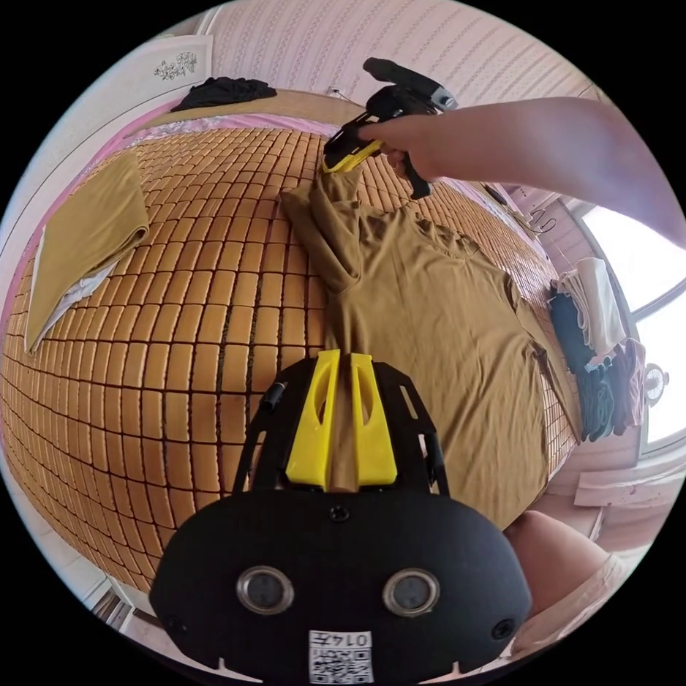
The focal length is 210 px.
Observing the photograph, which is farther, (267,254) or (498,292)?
(498,292)

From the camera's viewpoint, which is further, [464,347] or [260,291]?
[464,347]

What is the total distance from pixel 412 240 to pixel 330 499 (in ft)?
1.28

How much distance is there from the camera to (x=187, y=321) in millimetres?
174

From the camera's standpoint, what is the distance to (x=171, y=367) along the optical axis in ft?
0.51

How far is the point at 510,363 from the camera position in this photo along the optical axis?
0.34 m

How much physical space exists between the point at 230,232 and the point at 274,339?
0.519 feet

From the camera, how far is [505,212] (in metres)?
0.82

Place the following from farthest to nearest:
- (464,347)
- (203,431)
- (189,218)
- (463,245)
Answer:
(463,245) > (464,347) > (189,218) > (203,431)

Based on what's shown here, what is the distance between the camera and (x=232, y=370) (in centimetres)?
18.0

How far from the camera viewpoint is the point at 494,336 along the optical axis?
0.34m

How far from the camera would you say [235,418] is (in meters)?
0.17

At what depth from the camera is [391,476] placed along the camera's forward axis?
0.193 feet

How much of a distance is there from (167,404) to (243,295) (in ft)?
0.44

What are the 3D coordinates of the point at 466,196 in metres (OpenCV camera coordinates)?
(0.485, -0.587, 0.607)

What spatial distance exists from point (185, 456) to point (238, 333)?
0.13 meters

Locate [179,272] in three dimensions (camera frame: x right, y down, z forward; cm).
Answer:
(-18.6, -8.1, 18.4)

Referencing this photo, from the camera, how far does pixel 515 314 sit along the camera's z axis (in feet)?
1.32

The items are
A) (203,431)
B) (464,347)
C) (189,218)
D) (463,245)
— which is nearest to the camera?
(203,431)

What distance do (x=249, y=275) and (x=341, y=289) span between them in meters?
0.11

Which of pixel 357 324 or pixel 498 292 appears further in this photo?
pixel 498 292

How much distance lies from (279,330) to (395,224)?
281 millimetres

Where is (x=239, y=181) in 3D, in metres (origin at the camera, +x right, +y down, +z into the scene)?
(-0.172, -0.269, 0.255)
